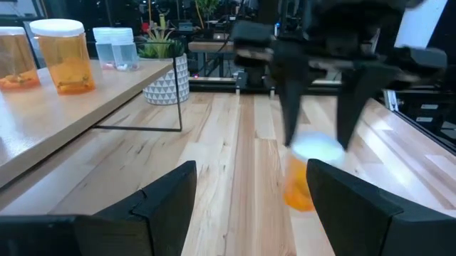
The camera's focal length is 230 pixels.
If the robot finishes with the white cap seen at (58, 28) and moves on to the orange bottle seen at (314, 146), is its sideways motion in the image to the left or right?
right

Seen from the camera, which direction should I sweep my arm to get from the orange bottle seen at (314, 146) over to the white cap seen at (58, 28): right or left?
left

